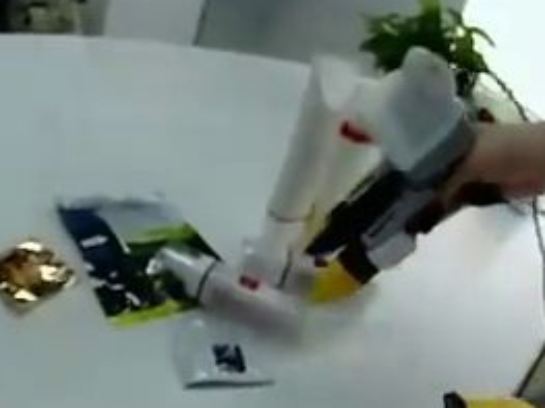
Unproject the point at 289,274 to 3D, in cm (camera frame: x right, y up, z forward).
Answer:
(1.4, -5.8, 36.1)

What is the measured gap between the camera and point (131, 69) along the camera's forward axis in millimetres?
851

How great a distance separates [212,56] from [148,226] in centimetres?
92.8

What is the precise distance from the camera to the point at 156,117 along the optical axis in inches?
24.95

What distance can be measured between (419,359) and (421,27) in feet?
3.057

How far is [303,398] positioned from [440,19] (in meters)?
1.042

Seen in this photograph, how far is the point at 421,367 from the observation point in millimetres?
335

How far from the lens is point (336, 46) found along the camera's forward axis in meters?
2.828

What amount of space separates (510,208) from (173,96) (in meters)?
0.724

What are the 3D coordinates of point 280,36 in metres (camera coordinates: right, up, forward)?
(0.088, 1.245, 3.106)

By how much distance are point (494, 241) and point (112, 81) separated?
28.04 inches

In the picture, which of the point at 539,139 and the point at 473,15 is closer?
the point at 539,139

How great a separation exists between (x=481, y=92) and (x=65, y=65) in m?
1.075

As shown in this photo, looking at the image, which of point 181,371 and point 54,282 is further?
point 54,282

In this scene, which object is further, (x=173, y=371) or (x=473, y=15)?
(x=473, y=15)

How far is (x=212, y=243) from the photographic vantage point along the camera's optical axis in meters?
0.396

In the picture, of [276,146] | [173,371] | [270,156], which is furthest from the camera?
[276,146]

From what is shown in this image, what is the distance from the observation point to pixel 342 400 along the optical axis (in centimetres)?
28.2

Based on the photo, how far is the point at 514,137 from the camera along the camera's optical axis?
271 millimetres

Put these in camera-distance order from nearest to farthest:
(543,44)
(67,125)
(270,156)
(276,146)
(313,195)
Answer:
1. (313,195)
2. (67,125)
3. (270,156)
4. (276,146)
5. (543,44)

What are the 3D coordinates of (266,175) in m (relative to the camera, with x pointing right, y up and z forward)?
(-0.008, 0.037, 0.567)

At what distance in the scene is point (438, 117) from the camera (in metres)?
0.267

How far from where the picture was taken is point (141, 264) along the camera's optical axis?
33.4 centimetres
